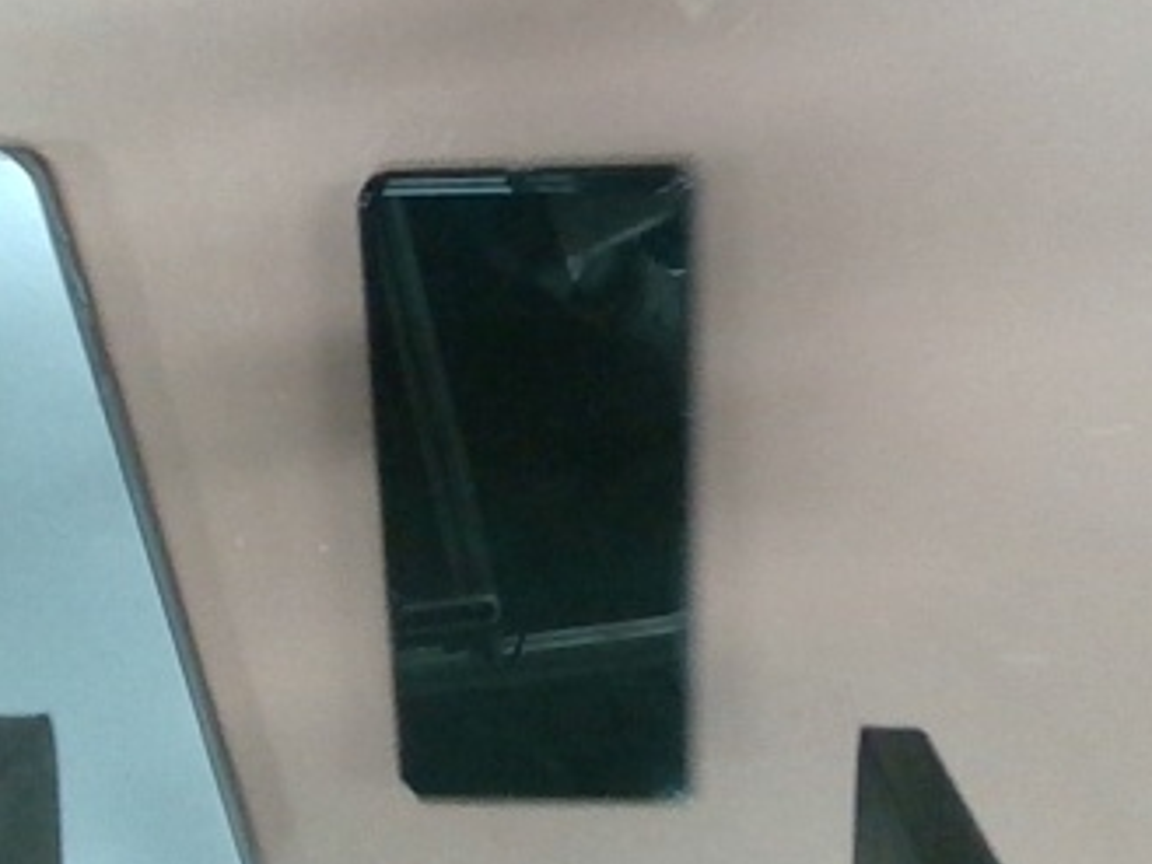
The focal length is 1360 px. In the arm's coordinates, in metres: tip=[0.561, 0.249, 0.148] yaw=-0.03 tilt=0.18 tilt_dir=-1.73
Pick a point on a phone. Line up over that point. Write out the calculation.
Phone: pixel (526, 292)
Going straight down, the gripper lands at: (521, 352)
Offset right in the image ≈ 0.002 m
Offset up in the image ≈ 0.014 m
Image right, in the arm's axes = (cos(yaw), sin(yaw)) = (cos(-0.03), sin(-0.03)) = (1.000, -0.030)
Image up, in the arm's axes = (-sin(yaw), cos(yaw)) = (0.030, 1.000)
Move = offset right · image right + offset up · image up = 0.002 · (1.000, -0.030) + 0.014 · (0.030, 1.000) = (0.002, 0.014) m
Goal = tip + move = (0.561, 0.249) + (0.002, 0.014) = (0.563, 0.263) m
Length of the move = √(0.002² + 0.014²) = 0.014 m
Lined up already (within 0.02 m)? 0.014 < 0.02, so yes
